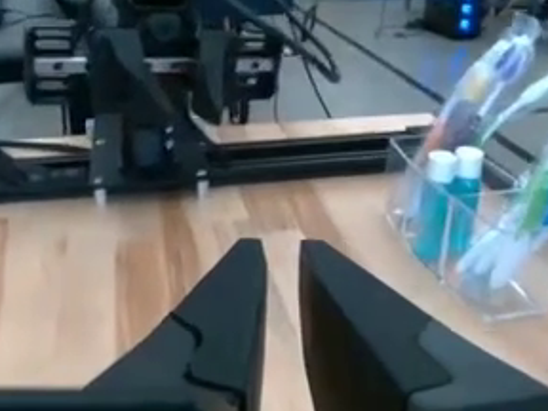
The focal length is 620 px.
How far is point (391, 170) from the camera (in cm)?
60.6
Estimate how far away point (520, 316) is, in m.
0.471
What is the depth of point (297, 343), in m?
0.446
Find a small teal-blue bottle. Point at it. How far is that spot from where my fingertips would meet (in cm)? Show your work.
Where the fingertips would meet: at (284, 263), depth ≈ 10.9 cm
Small teal-blue bottle: at (440, 162), depth ≈ 52.2 cm
Forward = object depth − fingertip depth = 52.2 − 10.9 = 41.3 cm
Right of the fingertips ≈ 17.2 cm
Down from the fingertips ≈ -1.4 cm
Straight-line distance = √(forward² + right² + down²) = √(41.3² + 17.2² + (-1.4)²) = 44.8 cm
